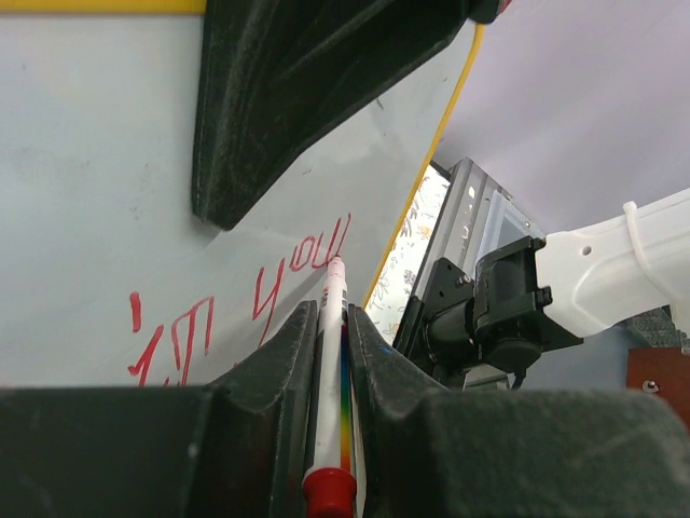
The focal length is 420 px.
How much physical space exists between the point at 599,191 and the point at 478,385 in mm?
335

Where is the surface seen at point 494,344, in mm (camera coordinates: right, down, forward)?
(121, 63, 324)

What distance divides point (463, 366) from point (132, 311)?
0.35m

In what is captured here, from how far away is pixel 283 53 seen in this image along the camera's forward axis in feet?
0.28

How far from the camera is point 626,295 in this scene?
26.4 cm

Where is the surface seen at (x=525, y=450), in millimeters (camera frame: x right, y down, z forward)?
(14, 14, 31)

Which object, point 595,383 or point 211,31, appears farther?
point 595,383

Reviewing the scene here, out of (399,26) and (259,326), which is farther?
(259,326)

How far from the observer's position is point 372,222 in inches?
8.39

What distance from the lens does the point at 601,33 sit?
432mm

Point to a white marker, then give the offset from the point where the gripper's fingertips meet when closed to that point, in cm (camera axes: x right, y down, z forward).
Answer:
(329,378), offset (0.0, 1.0, -4.5)

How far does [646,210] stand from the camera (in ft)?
0.85

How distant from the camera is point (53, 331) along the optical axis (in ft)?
0.29

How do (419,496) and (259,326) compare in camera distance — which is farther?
(259,326)

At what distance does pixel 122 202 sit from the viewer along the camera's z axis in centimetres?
8.4

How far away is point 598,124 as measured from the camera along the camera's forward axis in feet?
1.64

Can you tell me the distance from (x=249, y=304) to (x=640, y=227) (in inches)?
9.53

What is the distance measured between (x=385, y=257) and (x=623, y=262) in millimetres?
145
